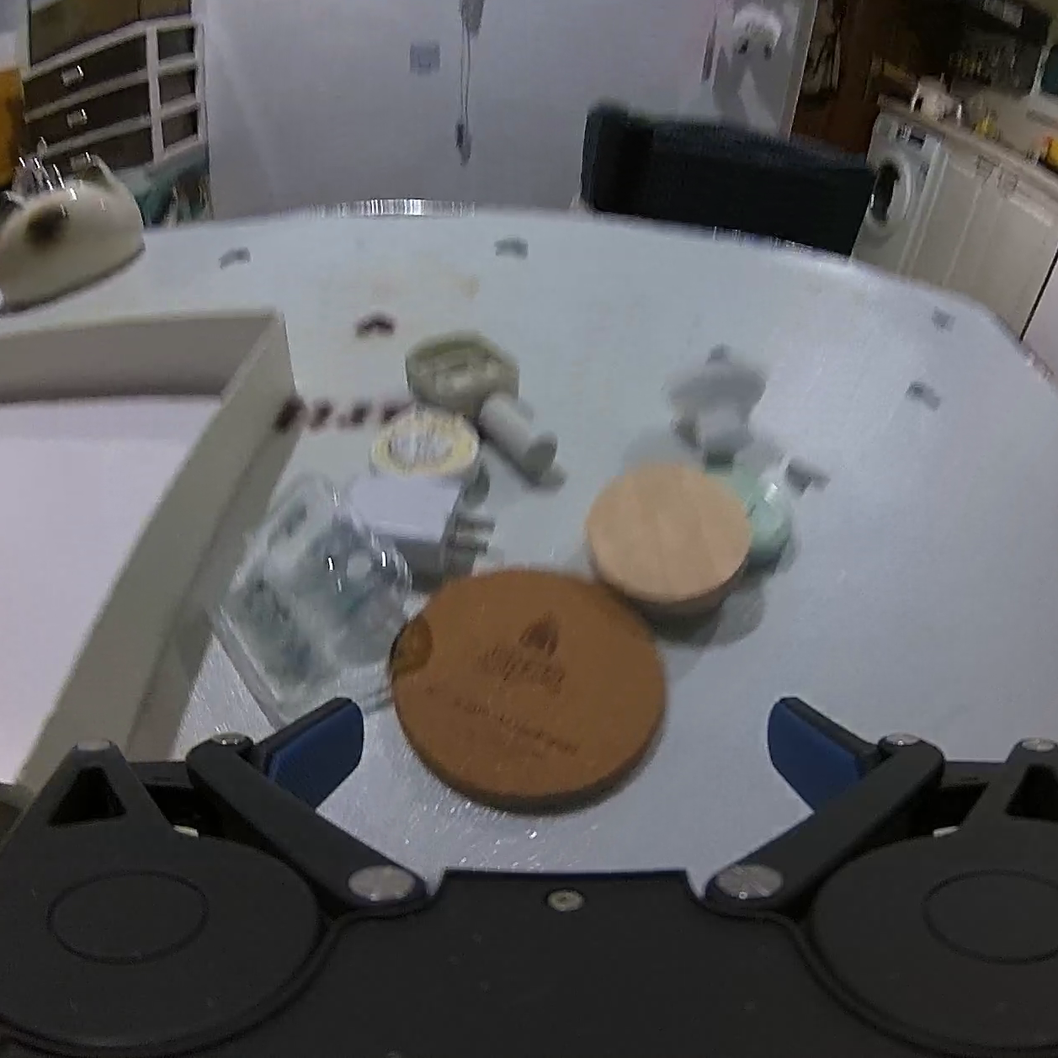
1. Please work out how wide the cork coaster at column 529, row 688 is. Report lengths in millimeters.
96 millimeters.
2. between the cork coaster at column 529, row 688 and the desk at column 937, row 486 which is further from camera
The desk.
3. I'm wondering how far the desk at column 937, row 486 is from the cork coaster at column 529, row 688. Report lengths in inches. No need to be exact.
11 inches.
